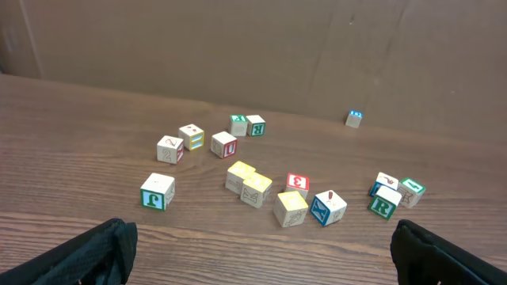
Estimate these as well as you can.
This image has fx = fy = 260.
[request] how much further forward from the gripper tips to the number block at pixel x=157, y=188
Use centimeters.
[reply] Approximately 17.4 cm.
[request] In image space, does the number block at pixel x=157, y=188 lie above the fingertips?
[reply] Yes.
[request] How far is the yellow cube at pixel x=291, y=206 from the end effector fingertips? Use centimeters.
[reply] Approximately 22.3 cm.
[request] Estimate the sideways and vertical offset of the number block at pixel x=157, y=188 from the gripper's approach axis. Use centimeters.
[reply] Left 11.3 cm / down 10.7 cm.
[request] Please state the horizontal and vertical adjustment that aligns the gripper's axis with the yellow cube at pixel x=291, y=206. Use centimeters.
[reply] Right 4.5 cm / down 13.2 cm.
